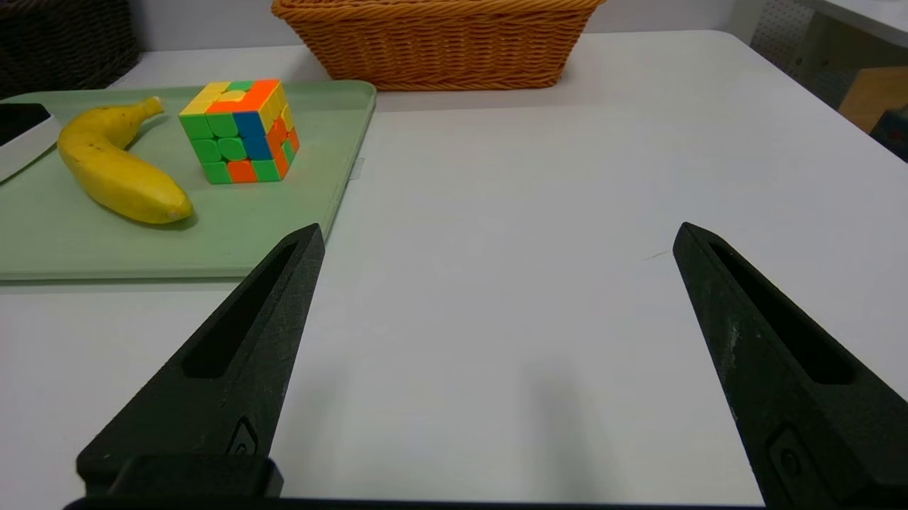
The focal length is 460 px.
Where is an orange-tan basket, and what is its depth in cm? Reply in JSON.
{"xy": [439, 43], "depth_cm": 41.2}
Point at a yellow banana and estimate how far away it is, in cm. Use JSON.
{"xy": [113, 173], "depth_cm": 29.2}
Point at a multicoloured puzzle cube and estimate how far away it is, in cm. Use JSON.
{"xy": [239, 130], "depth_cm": 30.8}
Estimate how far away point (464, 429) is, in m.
0.191
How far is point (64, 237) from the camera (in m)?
0.297
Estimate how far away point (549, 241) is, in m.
0.277
